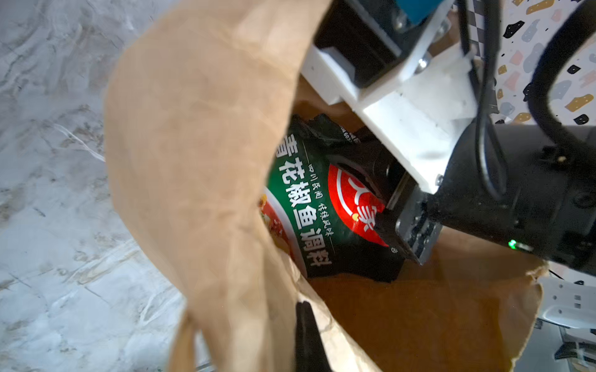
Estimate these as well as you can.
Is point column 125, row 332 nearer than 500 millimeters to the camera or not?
Yes.
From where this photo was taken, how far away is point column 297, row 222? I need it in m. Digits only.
0.210
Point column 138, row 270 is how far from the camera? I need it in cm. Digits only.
29.6
